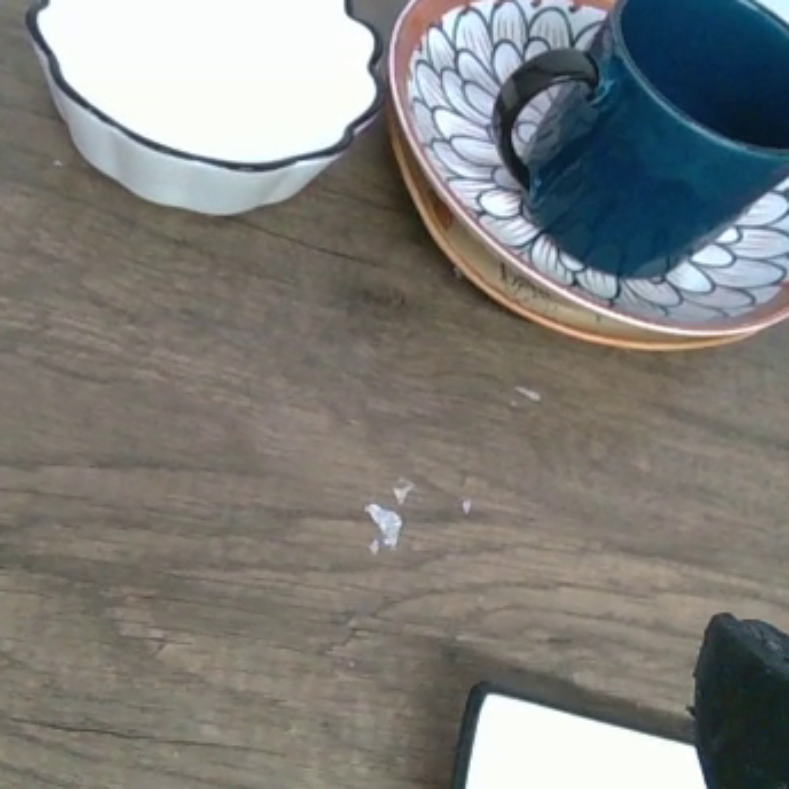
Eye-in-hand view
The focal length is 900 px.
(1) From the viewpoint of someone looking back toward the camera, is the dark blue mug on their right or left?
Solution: Left.
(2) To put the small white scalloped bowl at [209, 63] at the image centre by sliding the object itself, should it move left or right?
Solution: Right.
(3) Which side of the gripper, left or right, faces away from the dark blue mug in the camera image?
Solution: Left.
